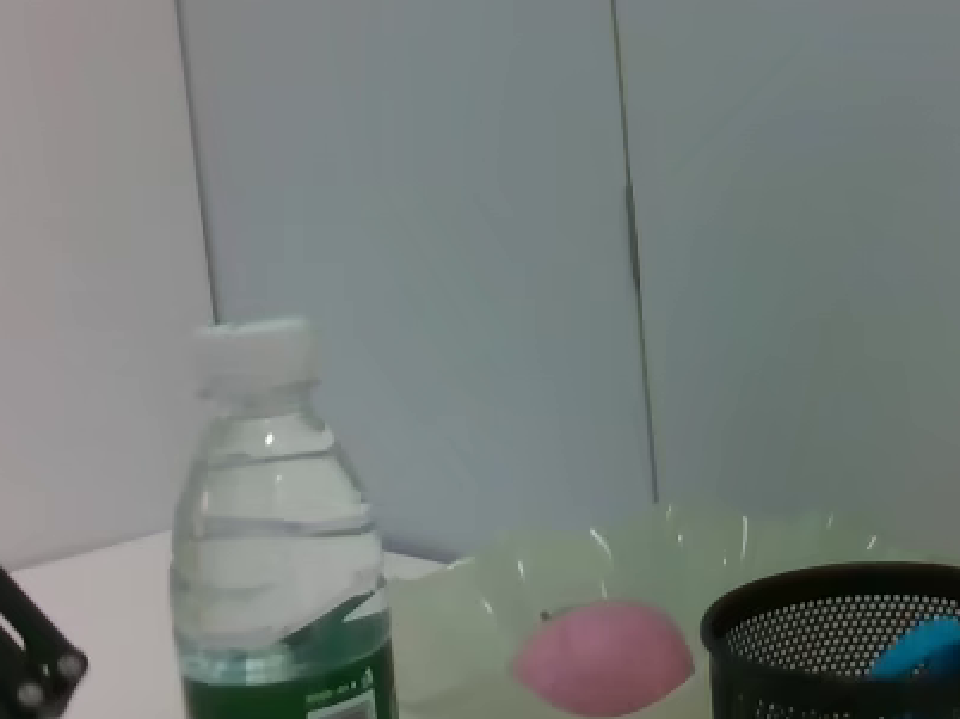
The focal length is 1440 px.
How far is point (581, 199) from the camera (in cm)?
68.2
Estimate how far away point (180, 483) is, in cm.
92.4
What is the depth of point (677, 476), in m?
0.67
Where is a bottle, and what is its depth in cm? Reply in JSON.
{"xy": [280, 617], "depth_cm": 40.2}
